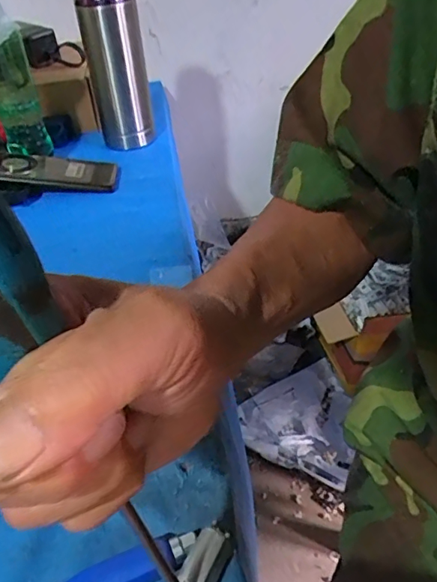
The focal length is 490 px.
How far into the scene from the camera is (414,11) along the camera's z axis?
26.0 cm

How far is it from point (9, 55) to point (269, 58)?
1.739 ft

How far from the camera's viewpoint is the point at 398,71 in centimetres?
27.2

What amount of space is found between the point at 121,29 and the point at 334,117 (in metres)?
0.434

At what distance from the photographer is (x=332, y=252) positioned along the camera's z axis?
0.305 metres

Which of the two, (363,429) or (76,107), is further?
(76,107)

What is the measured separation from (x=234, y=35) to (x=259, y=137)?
0.214 metres

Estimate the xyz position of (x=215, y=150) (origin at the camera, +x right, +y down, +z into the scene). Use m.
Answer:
(-0.007, -0.295, 1.061)

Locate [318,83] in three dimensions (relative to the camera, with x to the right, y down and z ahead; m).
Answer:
(0.067, -0.139, 0.342)

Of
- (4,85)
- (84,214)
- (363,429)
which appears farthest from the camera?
(4,85)

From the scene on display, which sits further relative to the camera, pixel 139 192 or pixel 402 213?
pixel 139 192

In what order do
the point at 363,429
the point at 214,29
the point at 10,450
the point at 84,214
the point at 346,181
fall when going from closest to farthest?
1. the point at 10,450
2. the point at 346,181
3. the point at 363,429
4. the point at 84,214
5. the point at 214,29

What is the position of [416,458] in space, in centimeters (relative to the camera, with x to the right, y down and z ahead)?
(13.9, 11.8, 34.7)

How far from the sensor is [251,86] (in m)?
1.015

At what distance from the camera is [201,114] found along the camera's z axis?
3.313 ft

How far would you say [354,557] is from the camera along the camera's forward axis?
0.320 m

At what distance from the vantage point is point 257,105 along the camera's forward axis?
1046 mm

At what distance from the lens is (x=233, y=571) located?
268mm

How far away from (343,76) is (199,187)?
0.785 m

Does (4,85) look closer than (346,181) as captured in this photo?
No

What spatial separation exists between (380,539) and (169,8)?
35.78 inches

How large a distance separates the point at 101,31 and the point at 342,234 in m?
0.482

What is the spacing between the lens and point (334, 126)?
329 millimetres
